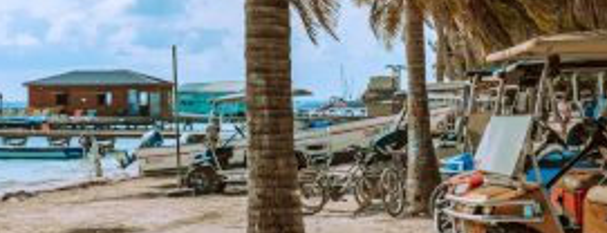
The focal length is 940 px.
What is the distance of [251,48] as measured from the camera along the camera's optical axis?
6297 mm

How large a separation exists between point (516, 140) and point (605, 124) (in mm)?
1193

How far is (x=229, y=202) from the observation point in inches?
701

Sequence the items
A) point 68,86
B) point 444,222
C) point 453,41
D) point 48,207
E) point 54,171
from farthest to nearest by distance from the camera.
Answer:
point 68,86 → point 54,171 → point 453,41 → point 48,207 → point 444,222

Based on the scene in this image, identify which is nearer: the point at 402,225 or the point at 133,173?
the point at 402,225

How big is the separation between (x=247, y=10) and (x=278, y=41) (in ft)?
1.02

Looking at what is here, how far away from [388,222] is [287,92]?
776 centimetres

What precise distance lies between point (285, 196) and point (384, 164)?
982 cm

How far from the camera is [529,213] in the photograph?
282 inches

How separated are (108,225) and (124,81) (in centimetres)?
4874

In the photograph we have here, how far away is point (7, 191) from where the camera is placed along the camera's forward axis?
26.2 metres

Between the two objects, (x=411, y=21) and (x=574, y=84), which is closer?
(x=574, y=84)

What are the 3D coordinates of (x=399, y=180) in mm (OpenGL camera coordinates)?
(1470, -988, -14752)

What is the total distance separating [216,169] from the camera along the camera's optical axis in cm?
1994

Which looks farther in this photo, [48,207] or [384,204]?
[48,207]

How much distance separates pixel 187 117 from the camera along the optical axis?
61020mm

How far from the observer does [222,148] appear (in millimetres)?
20507

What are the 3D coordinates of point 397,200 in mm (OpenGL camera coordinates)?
(1409, -1276, -14482)

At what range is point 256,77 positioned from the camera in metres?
6.28

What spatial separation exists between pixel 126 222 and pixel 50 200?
725 centimetres

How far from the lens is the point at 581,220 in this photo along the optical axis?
799 centimetres

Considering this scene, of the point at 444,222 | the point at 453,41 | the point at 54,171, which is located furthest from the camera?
the point at 54,171

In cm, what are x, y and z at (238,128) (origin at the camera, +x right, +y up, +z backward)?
(-148, -28, -2114)
